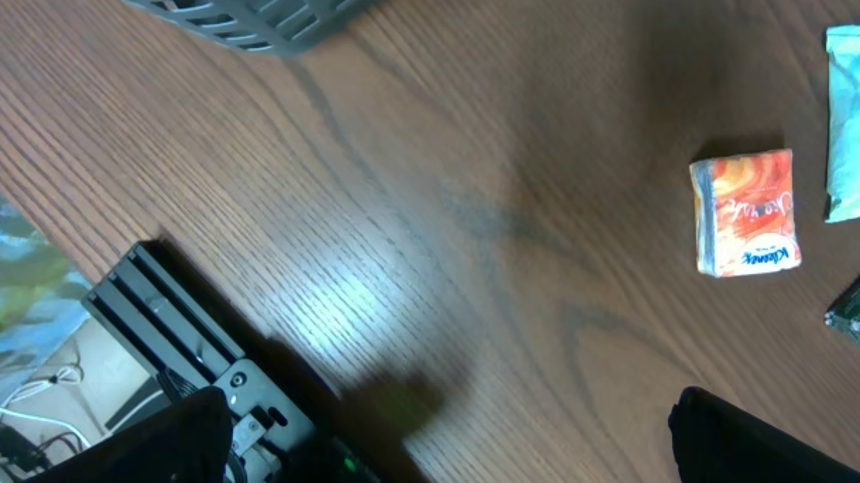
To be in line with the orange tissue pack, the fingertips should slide 0.177 m right.
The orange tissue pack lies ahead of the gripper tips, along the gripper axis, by 0.191 m.
